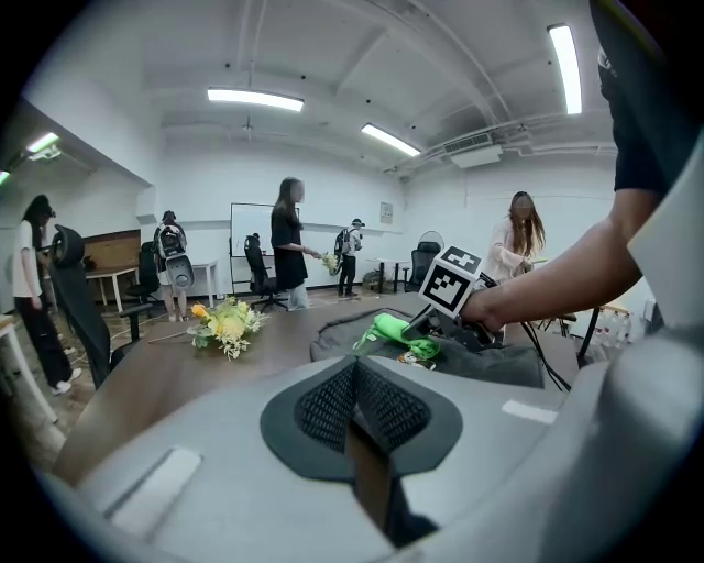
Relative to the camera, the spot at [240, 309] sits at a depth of 37.7 cm.
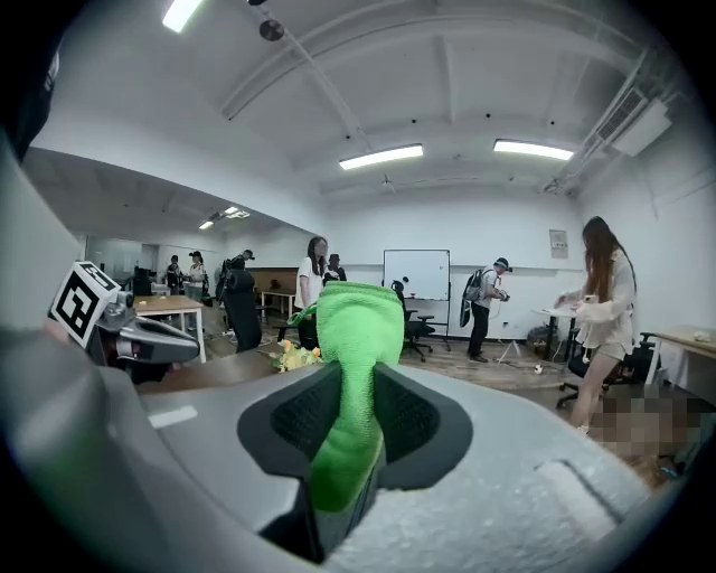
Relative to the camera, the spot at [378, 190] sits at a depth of 334.6 cm.
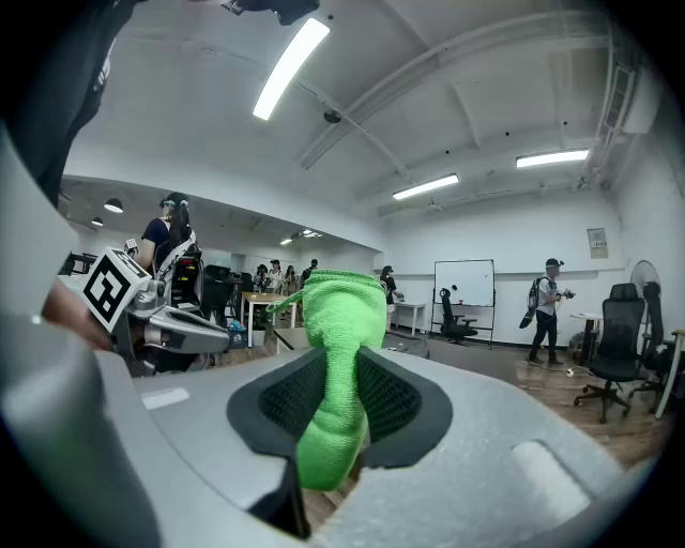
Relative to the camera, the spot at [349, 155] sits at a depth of 256.1 cm.
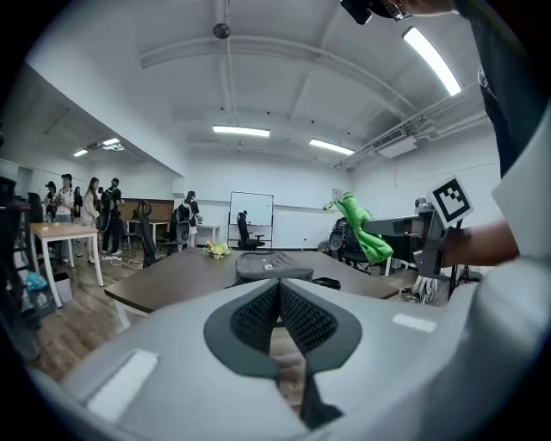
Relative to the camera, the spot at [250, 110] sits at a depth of 235.1 cm.
